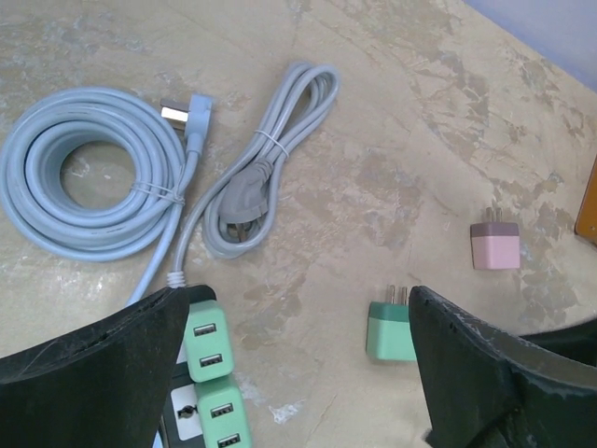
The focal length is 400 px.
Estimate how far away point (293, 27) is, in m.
0.360
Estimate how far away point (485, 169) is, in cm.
42.1
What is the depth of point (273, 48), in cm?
35.0
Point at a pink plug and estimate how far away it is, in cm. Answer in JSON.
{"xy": [493, 233], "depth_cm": 38.0}
